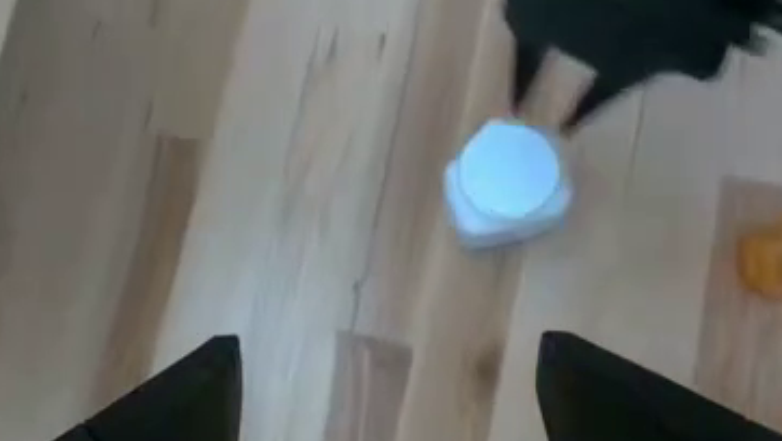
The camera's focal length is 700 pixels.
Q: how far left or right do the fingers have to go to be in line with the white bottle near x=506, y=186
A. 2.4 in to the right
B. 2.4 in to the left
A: A
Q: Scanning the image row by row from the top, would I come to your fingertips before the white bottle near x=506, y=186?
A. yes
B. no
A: B
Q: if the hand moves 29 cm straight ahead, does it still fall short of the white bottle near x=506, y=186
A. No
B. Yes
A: A
